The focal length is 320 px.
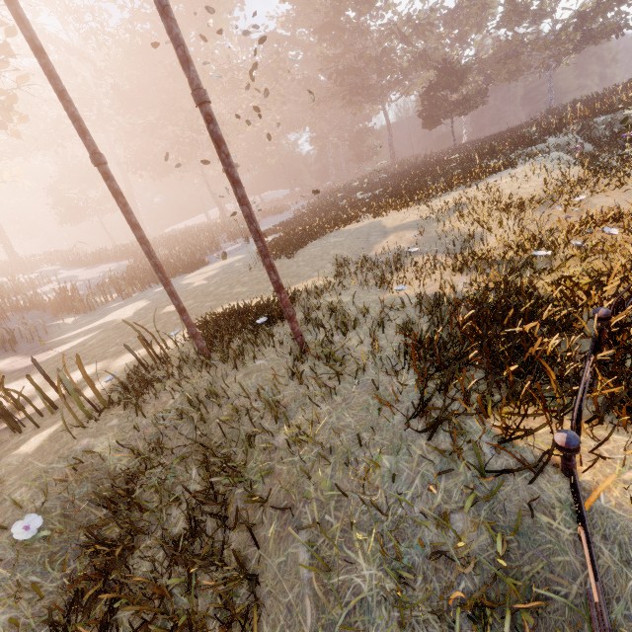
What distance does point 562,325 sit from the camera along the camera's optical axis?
4.12m

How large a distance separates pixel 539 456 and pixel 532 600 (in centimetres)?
102

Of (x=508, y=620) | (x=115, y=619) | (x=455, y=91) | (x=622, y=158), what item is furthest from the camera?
(x=455, y=91)

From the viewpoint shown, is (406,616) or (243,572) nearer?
(406,616)

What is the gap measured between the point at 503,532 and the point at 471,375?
163cm

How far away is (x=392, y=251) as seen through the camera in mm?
10648

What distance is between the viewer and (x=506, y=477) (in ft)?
8.73

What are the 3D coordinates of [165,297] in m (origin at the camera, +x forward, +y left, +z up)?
(14.30, 6.82, 0.83)

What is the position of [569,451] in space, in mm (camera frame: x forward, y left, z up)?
(2406, -1929, -1034)

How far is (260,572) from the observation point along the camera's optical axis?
314cm

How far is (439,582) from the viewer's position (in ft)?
8.29

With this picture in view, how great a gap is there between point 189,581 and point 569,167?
1400 cm

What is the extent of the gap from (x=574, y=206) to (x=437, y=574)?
10.3 m

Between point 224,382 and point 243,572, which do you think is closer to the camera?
point 243,572

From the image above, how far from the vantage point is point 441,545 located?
8.65 feet

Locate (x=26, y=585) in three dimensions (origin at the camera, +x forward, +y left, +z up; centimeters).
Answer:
(352, 323, -300)

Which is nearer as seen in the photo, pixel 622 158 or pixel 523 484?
pixel 523 484

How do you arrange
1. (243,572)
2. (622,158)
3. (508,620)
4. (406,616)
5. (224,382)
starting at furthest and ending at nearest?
(622,158), (224,382), (243,572), (406,616), (508,620)

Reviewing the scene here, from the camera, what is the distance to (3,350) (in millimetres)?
12953

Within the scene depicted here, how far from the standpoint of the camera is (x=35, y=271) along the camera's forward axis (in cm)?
3184

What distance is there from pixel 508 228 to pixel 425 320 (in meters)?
5.44

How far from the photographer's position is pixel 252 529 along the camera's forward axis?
135 inches

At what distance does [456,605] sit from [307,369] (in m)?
3.04
